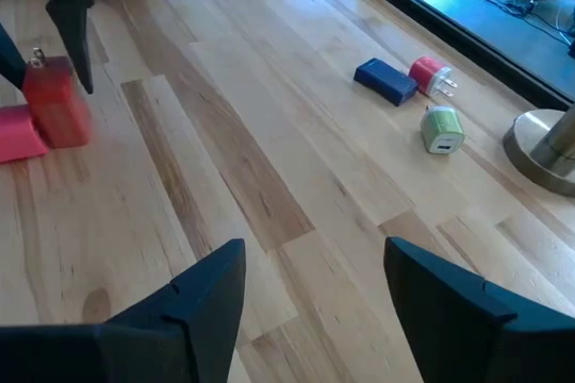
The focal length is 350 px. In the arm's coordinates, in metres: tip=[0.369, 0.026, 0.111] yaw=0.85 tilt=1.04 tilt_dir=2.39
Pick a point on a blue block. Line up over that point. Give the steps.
Blue block: at (378, 76)
Where the gripper would land: (298, 352)
Gap right in the picture ~ 0.089 m
Gap up in the picture ~ 0.273 m
Picture right, in the arm's axes = (cos(yaw), sin(yaw)) = (cos(0.85), sin(0.85)) = (0.660, 0.751)
Picture up, in the arm's axes = (-sin(yaw), cos(yaw)) = (-0.751, 0.660)
Move = gap right * picture right + gap up * picture up = 0.089 * (0.660, 0.751) + 0.273 * (-0.751, 0.660) = (-0.146, 0.247) m
Target = tip + move = (0.369, 0.026) + (-0.146, 0.247) = (0.223, 0.273) m
Distance to move = sqrt((-0.146)**2 + 0.247**2) = 0.287 m
Lined up to begin with (within 0.02 m)? 0.287 >= 0.02, so no
